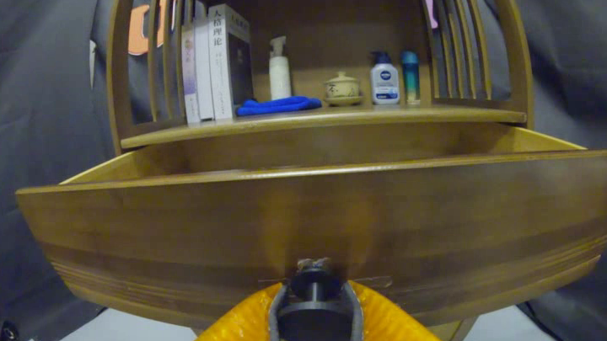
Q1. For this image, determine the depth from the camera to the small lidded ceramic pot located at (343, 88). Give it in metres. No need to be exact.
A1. 0.52 m

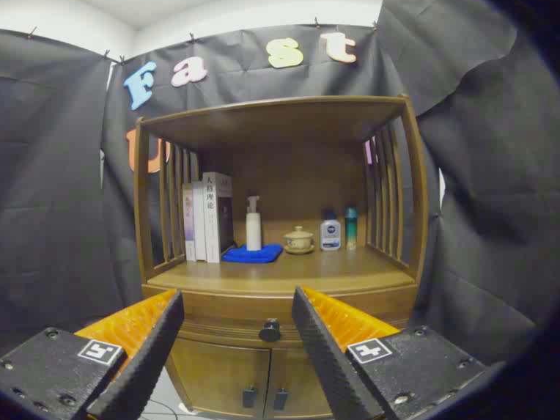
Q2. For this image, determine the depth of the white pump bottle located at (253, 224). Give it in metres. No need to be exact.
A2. 0.68 m

